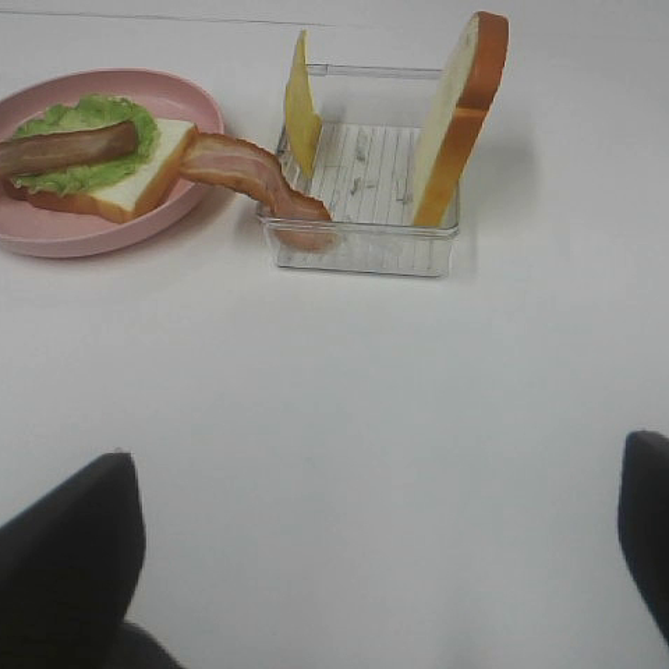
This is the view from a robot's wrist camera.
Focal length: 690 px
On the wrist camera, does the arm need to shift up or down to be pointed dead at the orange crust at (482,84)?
Up.
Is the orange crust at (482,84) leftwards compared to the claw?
Nope.
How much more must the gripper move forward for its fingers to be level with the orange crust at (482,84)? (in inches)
~12.7 in.
